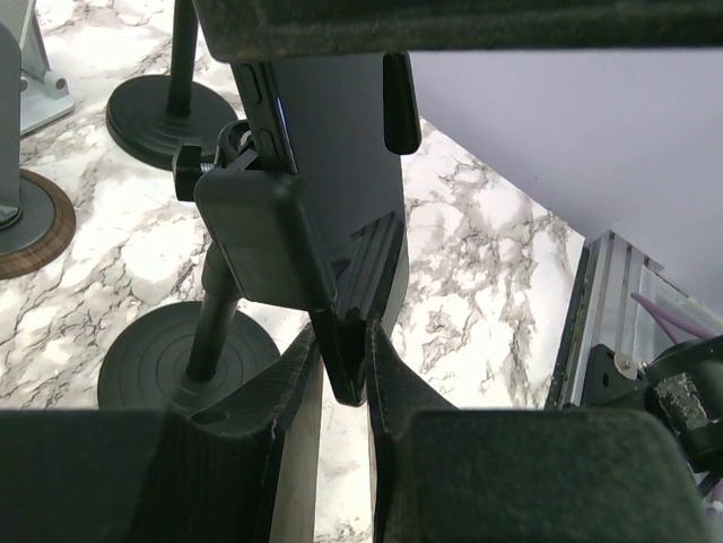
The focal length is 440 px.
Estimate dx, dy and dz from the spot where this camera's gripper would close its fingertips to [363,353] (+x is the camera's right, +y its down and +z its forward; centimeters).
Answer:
(0.6, 0.5, -1.3)

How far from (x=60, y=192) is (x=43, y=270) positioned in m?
0.064

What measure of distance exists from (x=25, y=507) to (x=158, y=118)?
16.11 inches

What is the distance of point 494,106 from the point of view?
1.844ft

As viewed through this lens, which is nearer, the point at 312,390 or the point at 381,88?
the point at 312,390

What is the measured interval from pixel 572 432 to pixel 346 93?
0.098 metres

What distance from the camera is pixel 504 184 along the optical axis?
57.3cm

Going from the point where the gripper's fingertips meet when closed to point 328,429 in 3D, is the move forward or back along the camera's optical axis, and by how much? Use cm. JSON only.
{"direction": "forward", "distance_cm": 15.7}

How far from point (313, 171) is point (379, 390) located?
4.8cm

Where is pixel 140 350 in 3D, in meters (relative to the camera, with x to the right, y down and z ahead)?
(-0.141, 0.046, 0.276)

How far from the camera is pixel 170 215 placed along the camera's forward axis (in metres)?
0.349

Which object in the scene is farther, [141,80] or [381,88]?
[141,80]

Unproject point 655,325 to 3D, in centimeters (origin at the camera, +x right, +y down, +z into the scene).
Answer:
(35.2, 5.8, 53.1)

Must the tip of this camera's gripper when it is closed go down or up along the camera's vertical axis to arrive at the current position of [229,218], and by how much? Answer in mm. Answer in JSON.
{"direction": "up", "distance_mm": 31}

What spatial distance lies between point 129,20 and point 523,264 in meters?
0.497

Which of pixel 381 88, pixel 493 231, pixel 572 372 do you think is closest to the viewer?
pixel 381 88

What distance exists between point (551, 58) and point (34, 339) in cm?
55.8

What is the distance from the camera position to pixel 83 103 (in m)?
0.375

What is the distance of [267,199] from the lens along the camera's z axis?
85mm

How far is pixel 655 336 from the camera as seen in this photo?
519 millimetres

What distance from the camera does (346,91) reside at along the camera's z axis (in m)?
0.110

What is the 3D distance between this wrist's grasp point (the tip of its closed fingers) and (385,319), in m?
0.018

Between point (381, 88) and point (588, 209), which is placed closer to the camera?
point (381, 88)

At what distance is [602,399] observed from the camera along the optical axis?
0.420m

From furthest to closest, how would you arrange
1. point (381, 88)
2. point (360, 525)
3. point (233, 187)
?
point (360, 525), point (381, 88), point (233, 187)

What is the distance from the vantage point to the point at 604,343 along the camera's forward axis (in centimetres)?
47.7

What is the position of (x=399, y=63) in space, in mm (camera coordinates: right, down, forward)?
(11, -66, 136)
